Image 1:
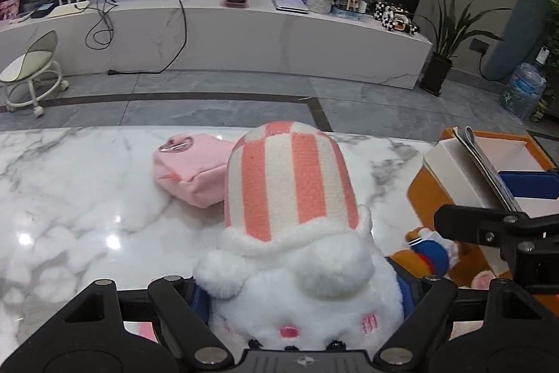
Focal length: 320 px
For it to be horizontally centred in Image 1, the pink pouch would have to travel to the right.
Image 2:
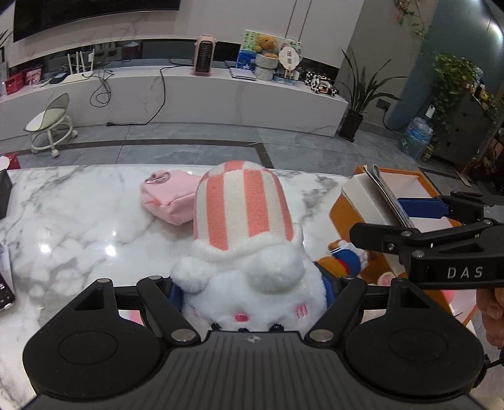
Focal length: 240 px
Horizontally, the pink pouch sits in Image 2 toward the left.
